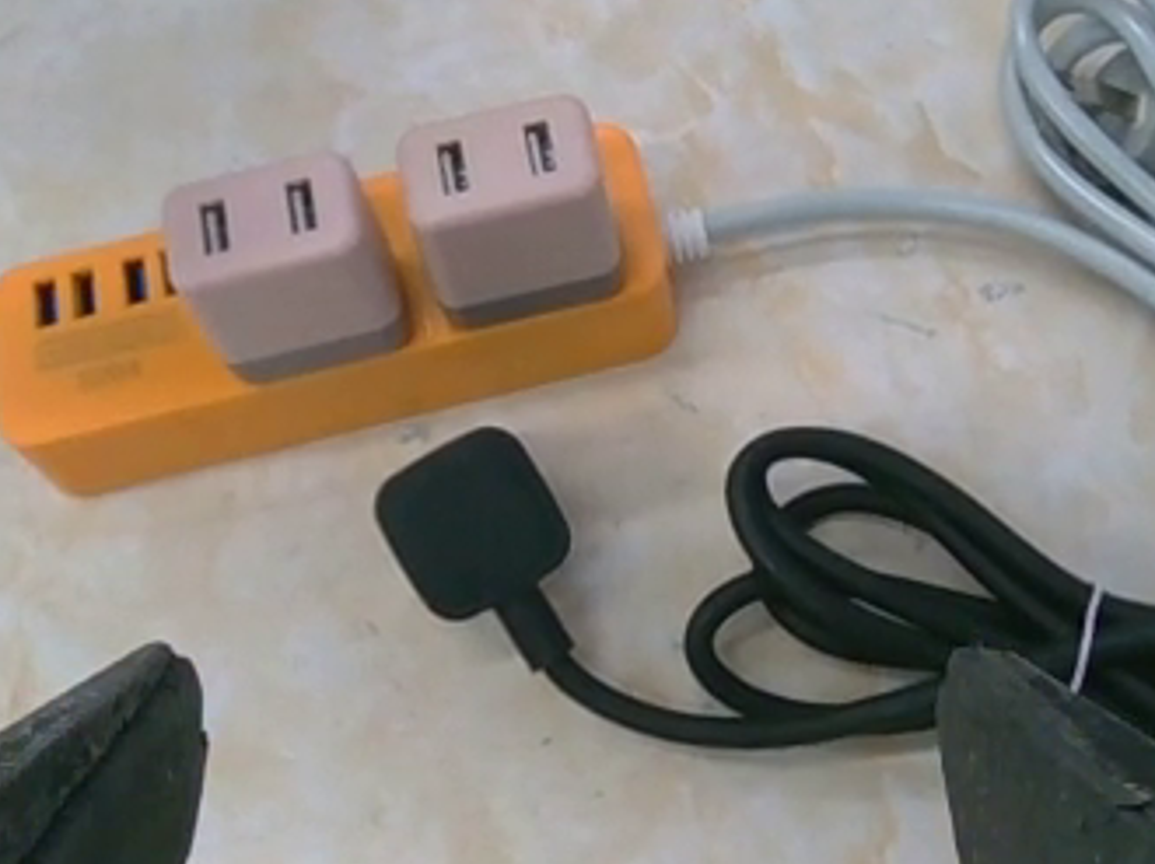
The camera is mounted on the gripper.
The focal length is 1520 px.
<question>A card covers exactly one half of the image, right or left. Which half must it be if the plug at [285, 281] is showing?</question>
<answer>right</answer>
<question>Does the right side of the frame lie nearer to the plug than the left side does?</question>
<answer>no</answer>
